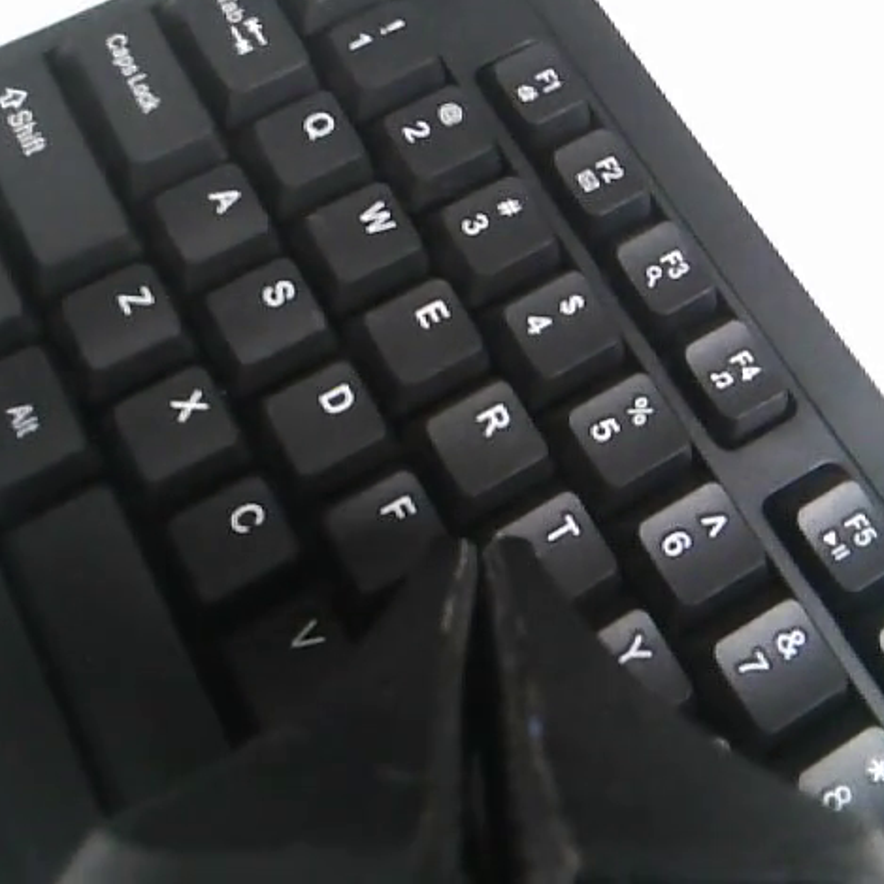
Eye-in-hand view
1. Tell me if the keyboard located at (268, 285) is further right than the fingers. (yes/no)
no
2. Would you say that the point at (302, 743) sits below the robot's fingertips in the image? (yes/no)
yes
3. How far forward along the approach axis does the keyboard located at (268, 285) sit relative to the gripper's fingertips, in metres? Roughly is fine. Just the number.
0.04
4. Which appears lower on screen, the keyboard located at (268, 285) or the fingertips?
the fingertips
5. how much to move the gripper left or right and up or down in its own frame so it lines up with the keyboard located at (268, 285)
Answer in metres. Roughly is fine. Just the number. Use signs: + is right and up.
(-0.03, 0.04)
